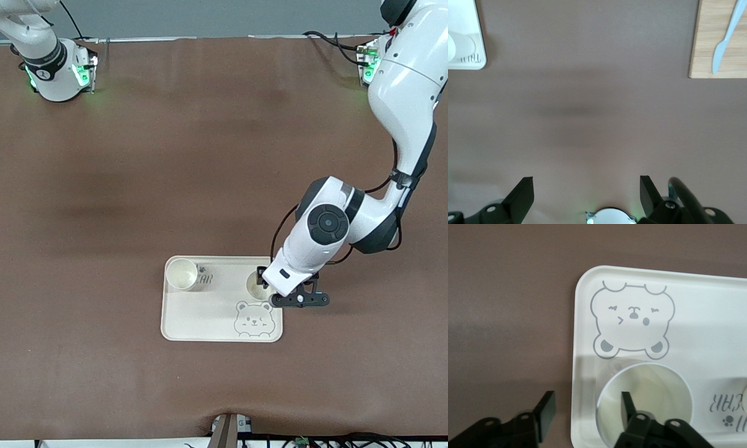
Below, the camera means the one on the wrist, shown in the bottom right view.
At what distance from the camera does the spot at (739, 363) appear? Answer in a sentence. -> It's 0.236 metres away.
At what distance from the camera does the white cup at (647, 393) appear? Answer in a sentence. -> It's 0.203 metres away.
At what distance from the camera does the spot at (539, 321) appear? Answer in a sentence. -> It's 0.203 metres away.
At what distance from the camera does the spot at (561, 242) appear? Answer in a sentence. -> It's 0.201 metres away.
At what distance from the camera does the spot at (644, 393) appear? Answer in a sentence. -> It's 0.204 metres away.
